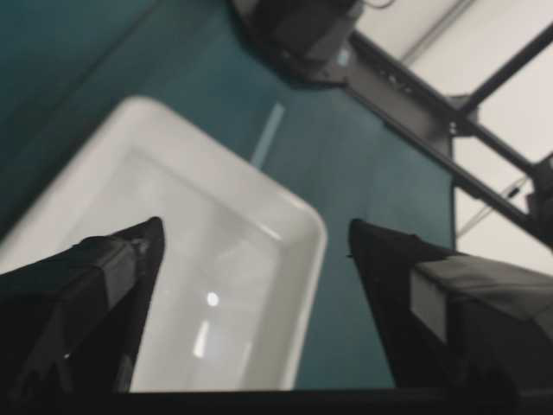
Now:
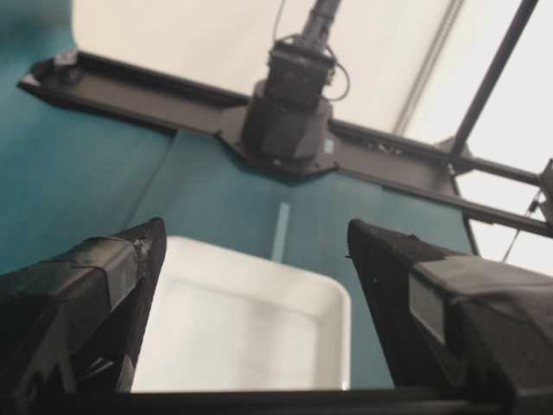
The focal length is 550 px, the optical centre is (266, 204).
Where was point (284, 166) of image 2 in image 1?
[292, 62]
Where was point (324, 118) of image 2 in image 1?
[352, 23]
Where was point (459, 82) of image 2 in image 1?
[481, 38]
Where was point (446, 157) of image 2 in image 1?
[453, 114]
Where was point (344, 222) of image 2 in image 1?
[336, 147]
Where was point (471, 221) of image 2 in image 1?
[457, 189]
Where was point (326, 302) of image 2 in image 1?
[299, 231]
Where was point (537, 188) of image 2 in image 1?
[524, 176]
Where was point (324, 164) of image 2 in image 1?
[333, 76]
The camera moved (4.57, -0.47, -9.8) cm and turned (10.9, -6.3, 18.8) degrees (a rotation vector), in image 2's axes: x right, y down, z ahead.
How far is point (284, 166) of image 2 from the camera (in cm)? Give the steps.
Same point in image 1: (292, 62)
Lens distortion: small
With the camera's turn undone = (292, 62) rotated by (-10.9, 6.3, -18.8) degrees = (321, 157)
Disparity in x = 321 − 284 = 37 px
Pixels from centre = 321 − 266 = 55 px
Depth = (focal length × move right − pixels from centre × move ahead) / disparity = (550 × 4.57 − 55 × (-9.8)) / 37 = (2513.5 − (-539)) / 37 = 3052.5 / 37 = 82.5 cm
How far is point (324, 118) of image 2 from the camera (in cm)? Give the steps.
Same point in image 1: (352, 23)
Lens distortion: small
With the camera's turn undone = (352, 23) rotated by (-10.9, 6.3, -18.8) degrees = (364, 103)
Disparity in x = 364 − 324 = 40 px
Pixels from centre = 364 − 266 = 98 px
Depth = (focal length × move right − pixels from centre × move ahead) / disparity = (550 × 4.57 − 98 × (-9.8)) / 40 = (2513.5 − (-960.4)) / 40 = 3473.9 / 40 = 86.8 cm
